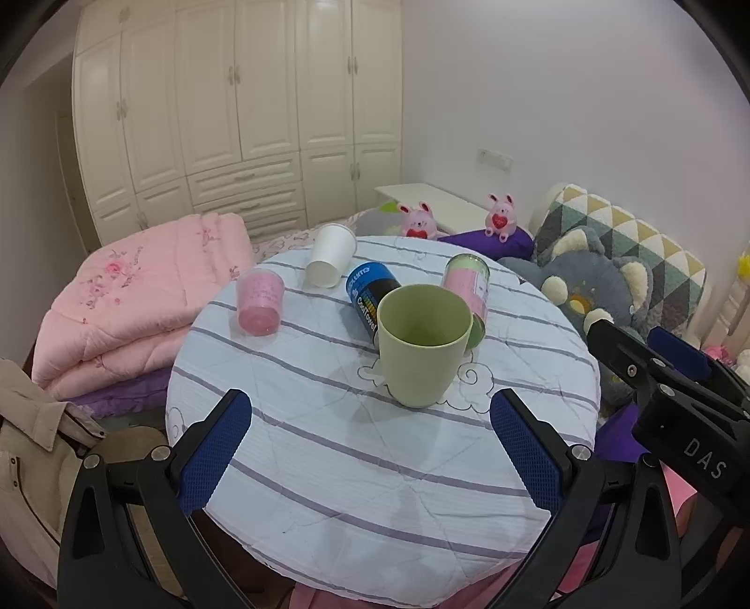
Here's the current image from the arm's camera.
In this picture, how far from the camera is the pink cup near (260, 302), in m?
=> 0.328
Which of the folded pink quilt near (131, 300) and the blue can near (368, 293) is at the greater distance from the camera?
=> folded pink quilt
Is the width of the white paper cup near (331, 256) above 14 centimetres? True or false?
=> False.
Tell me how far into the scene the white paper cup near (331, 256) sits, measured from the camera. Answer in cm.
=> 41.0
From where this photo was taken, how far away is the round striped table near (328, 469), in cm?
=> 21.6
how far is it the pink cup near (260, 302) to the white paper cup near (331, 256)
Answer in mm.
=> 130
